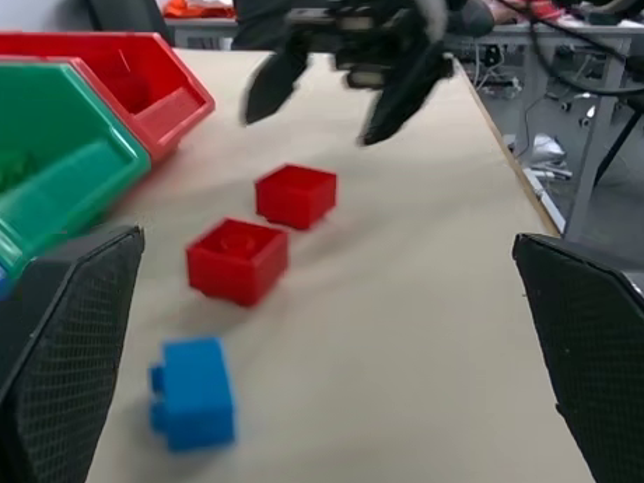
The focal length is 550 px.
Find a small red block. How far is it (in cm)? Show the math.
Position in the image: (240, 259)
Opposite edges: (186, 251), (283, 272)
Size in pixels = sqrt((283 - 186)**2 + (272 - 251)**2) = 99 px
Actual size ~ 4.2 cm
Distance from the camera = focal length * actual size / size in pixels = 550 * 4.2 / 99 = 23.3 cm
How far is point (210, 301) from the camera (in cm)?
22.9
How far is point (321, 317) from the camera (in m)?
0.219
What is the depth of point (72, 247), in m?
0.084
